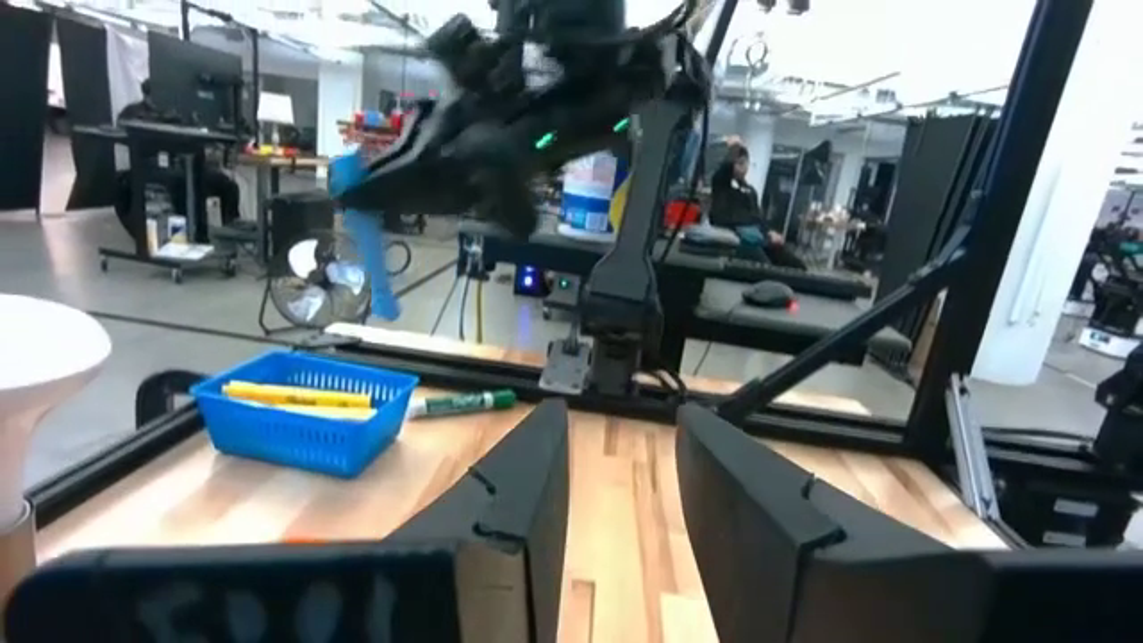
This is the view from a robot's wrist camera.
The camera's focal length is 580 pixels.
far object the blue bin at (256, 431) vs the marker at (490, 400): the marker
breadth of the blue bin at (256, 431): 16.5 centimetres
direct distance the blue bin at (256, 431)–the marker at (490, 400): 23.0 centimetres
